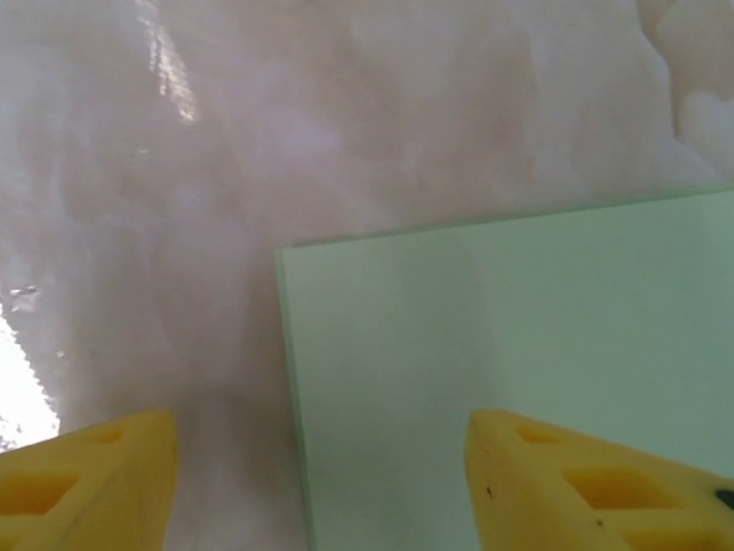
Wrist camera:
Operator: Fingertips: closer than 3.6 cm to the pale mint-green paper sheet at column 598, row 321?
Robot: Nope
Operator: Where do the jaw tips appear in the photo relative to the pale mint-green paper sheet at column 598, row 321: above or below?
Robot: Below
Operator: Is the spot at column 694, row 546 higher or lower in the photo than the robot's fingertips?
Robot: Lower
